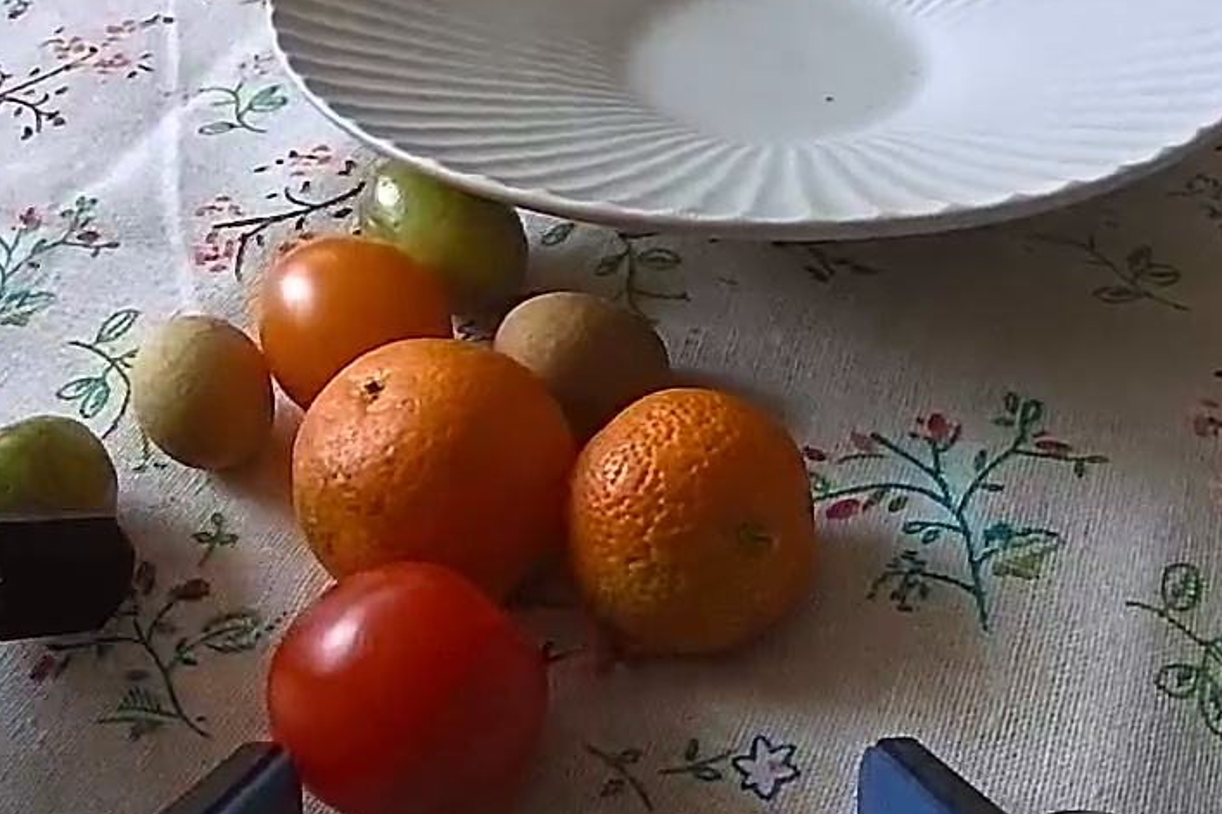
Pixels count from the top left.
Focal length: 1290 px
Which item is narrower across in real life, the tan round fruit at (x=199, y=386) or the red tomato at (x=410, y=697)?

The tan round fruit.

Is the orange at (x=688, y=502) too broad to fit between fingers with a 1 centimeter opening? Reply YES or NO.

YES.

In the picture, would the orange at (x=688, y=502) be moved right or left to get to the tan round fruit at (x=199, y=386)?

Left.

right or left: where does the tan round fruit at (x=199, y=386) have to go to get to the red tomato at (x=410, y=697)?

Right.

Looking at the frame, which way is the red tomato at (x=410, y=697) from the tan round fruit at (x=199, y=386), up or down?

Down.

